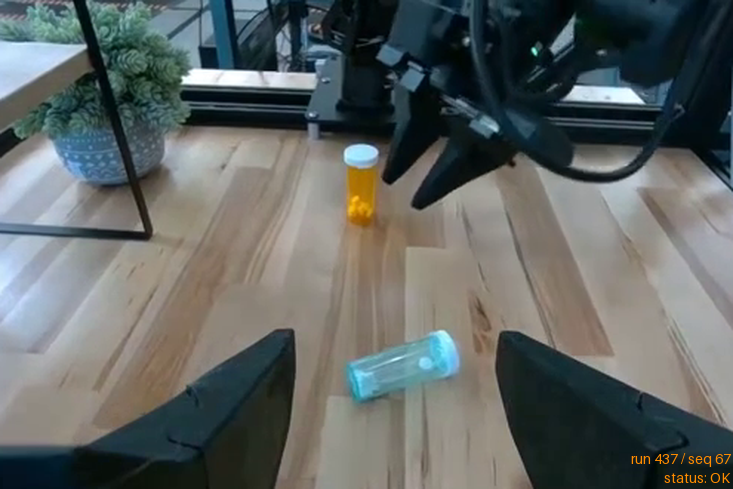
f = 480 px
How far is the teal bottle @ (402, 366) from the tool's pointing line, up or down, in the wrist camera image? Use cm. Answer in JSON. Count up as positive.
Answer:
{"up_cm": -9.0}
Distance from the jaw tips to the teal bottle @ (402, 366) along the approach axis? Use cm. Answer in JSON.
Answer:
{"value_cm": 14.3}
